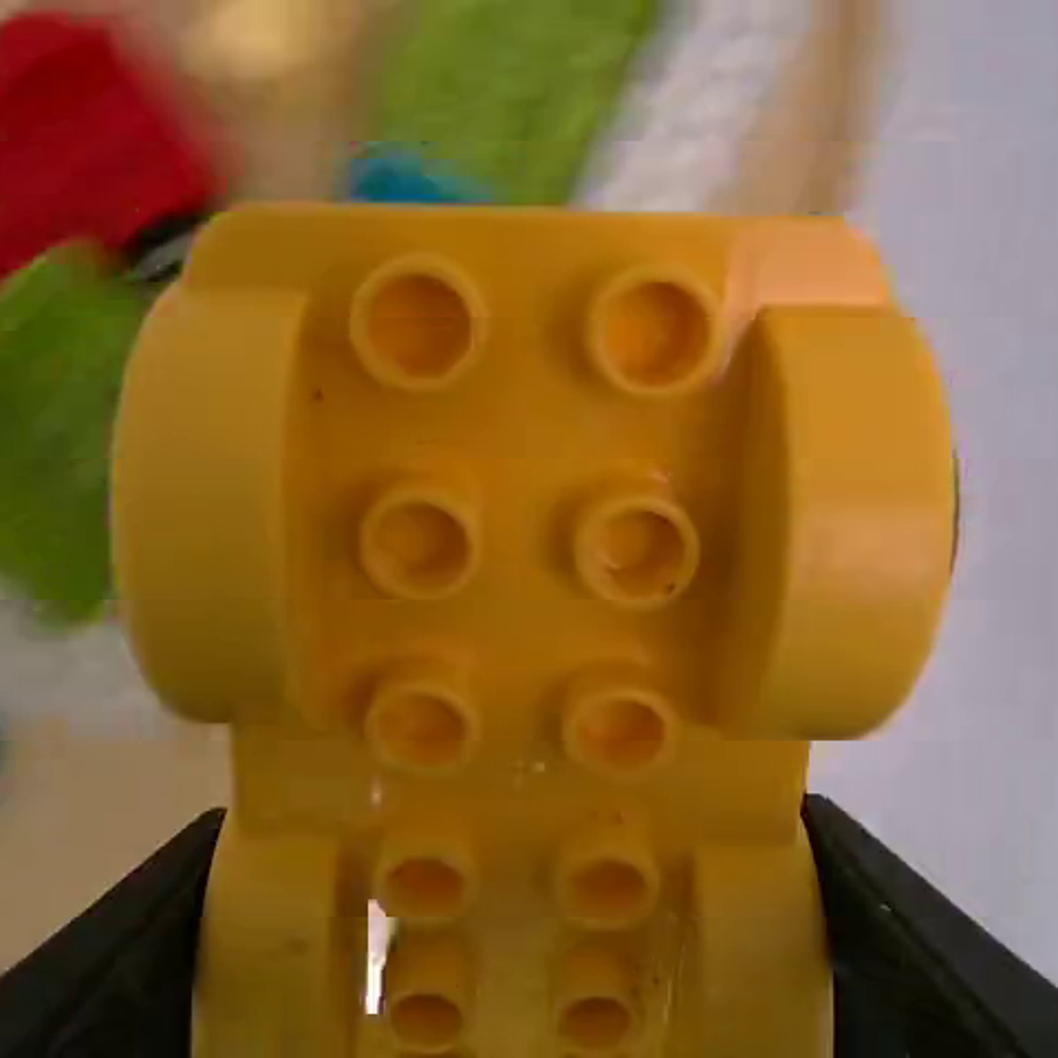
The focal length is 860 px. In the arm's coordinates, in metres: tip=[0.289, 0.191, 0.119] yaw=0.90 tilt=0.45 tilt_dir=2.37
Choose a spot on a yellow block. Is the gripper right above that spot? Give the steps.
Yellow block: pixel (527, 519)
Where the gripper would land: (514, 849)
Gap right in the picture ≈ 0.001 m
Gap up in the picture ≈ 0.036 m
Picture right, in the arm's axes = (cos(yaw), sin(yaw)) = (cos(0.90), sin(0.90)) = (0.622, 0.783)
Picture up, in the arm's axes = (-sin(yaw), cos(yaw)) = (-0.783, 0.622)
Move = gap right × picture right + gap up × picture up = 0.001 × (0.622, 0.783) + 0.036 × (-0.783, 0.622) = (-0.028, 0.023) m
Target = tip + move = (0.289, 0.191) + (-0.028, 0.023) = (0.261, 0.214) m
Length of the move = √((-0.028)² + 0.023²) = 0.036 m
Lined up (within 0.02 m)? 0.036 ≥ 0.02, so no
